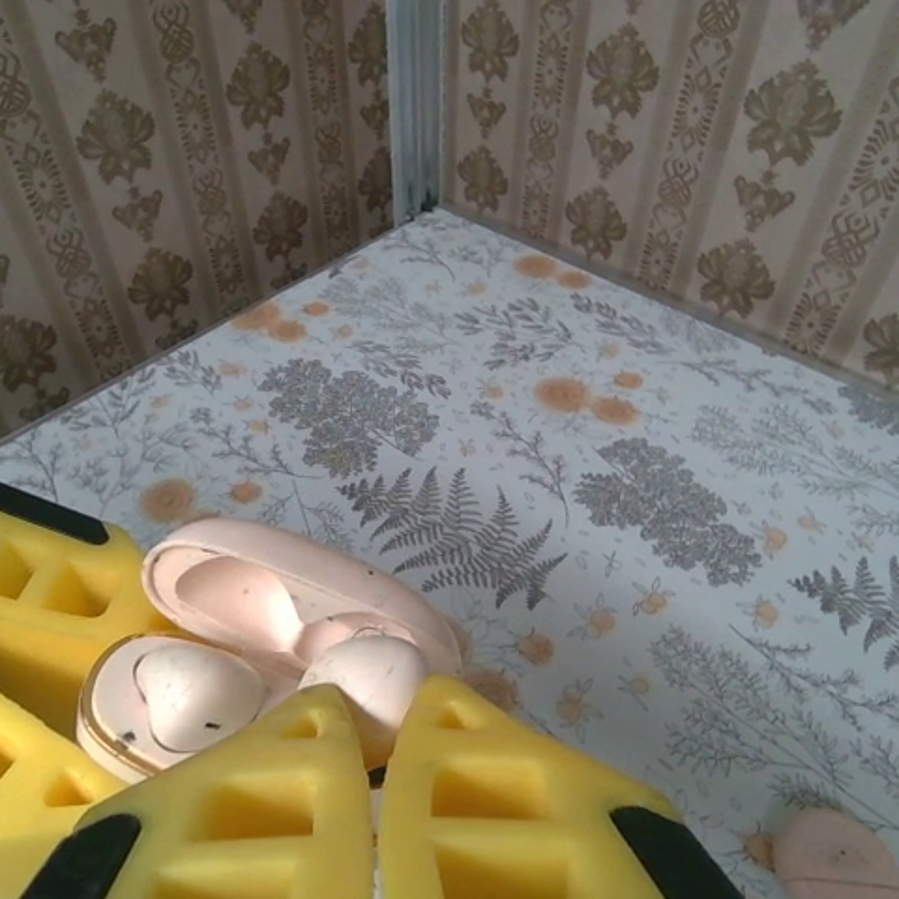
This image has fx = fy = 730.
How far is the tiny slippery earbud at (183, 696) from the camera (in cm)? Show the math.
Actual size ~ 1.5 cm
Opposite edges: (148, 714), (247, 665)
Size in pixels = sqrt((247 - 148)**2 + (714 - 665)**2) = 110 px
Distance from the camera = focal length * actual size / size in pixels = 730 * 1.5 / 110 = 10.0 cm
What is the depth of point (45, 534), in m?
0.131
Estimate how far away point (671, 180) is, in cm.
62.2
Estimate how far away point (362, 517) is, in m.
0.493
